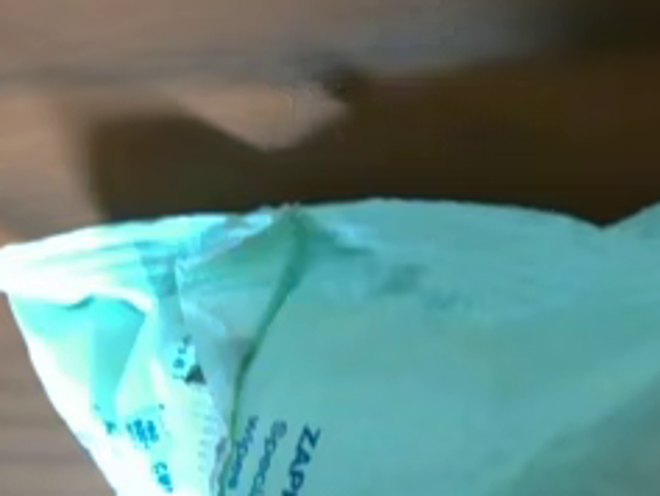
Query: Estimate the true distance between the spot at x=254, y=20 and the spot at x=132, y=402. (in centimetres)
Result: Around 4.7 cm.
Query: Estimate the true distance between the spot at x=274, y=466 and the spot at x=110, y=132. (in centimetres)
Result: Around 4.9 cm.
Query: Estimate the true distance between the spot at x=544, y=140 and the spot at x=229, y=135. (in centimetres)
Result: Around 3.4 cm.
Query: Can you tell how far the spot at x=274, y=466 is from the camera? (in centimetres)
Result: Around 7.6 cm.
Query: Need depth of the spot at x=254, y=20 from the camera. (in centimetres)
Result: Around 9.5 cm.
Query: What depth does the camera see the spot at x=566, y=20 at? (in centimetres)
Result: Around 8.2 cm.
